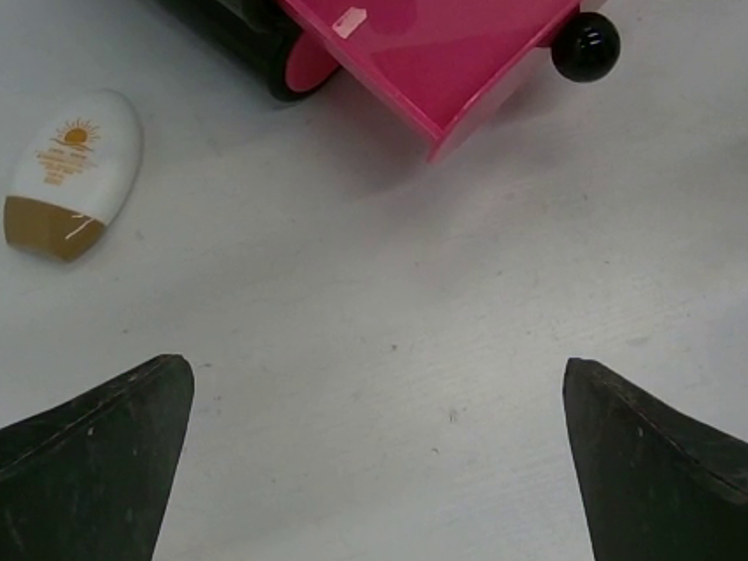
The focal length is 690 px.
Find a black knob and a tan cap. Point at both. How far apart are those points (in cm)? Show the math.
Black knob: at (587, 49), depth ≈ 30.1 cm
Tan cap: at (55, 228), depth ≈ 34.9 cm
Offset across the image ≈ 26.9 cm
Depth offset = 34.9 - 30.1 = 4.8 cm
Distance = √(offset across the image² + depth offset²) = √(26.9² + 4.8²) = 27.3 cm
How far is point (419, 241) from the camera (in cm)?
36.7
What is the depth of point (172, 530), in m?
0.328
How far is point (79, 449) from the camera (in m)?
0.101
